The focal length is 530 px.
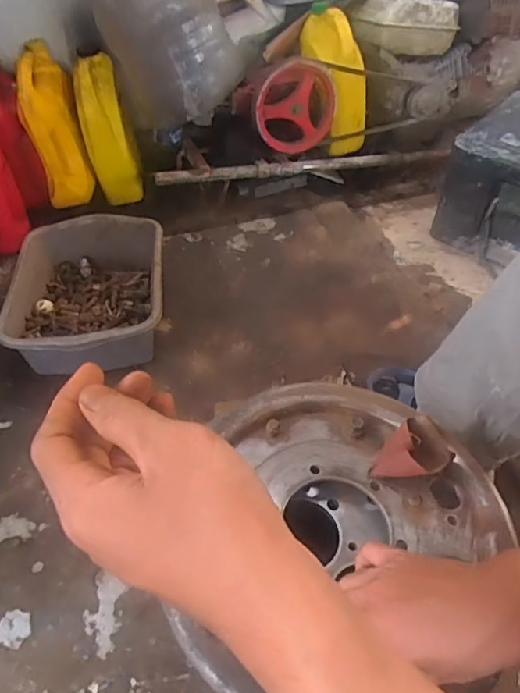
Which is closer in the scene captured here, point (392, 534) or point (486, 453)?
point (392, 534)

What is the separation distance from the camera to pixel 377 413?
53.3cm

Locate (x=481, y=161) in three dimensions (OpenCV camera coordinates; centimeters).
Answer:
(44.8, -37.4, 106.4)

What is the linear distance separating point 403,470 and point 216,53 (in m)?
0.938

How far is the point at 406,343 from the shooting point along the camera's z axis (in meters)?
0.984

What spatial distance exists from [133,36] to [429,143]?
746mm

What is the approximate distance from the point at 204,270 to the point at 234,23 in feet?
1.920

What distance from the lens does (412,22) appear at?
1155mm

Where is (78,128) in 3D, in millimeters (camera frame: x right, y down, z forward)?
(-389, -468, 1127)

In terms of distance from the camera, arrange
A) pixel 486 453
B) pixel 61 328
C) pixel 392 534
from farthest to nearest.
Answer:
1. pixel 61 328
2. pixel 486 453
3. pixel 392 534

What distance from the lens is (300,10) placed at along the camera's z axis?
46.78 inches

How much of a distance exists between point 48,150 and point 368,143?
736 mm

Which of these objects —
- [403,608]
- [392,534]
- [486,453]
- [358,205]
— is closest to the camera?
[403,608]

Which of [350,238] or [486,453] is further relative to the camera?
[350,238]

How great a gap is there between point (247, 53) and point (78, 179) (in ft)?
1.530

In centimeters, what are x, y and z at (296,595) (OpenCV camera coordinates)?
(1.2, 7.9, 16.7)

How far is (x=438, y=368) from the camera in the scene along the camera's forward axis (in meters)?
0.666

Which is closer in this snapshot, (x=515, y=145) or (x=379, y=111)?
(x=515, y=145)

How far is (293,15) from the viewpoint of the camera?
1191 millimetres

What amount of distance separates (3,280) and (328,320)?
2.186ft

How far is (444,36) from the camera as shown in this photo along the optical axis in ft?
3.966

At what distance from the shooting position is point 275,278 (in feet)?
3.609

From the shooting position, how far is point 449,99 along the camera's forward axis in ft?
4.264
